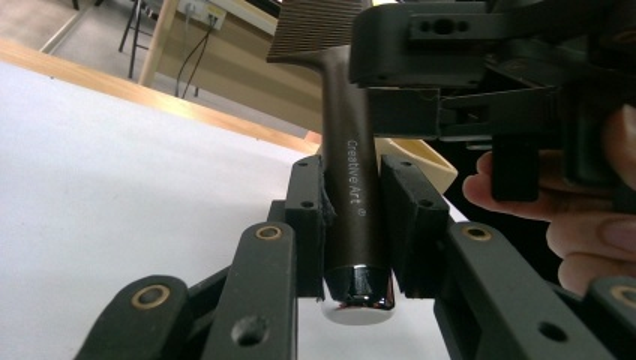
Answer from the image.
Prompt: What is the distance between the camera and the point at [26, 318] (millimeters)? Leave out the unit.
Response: 130

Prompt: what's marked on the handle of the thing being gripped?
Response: the words "creative art" in light lettering

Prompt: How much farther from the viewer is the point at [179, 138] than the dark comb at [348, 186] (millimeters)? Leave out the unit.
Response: 214

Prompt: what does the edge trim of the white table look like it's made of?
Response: light wood

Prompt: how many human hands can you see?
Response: there's one hand, over on the right.

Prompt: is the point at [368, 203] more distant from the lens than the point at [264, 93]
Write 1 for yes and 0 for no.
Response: 0

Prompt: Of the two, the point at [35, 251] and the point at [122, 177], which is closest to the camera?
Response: point at [35, 251]

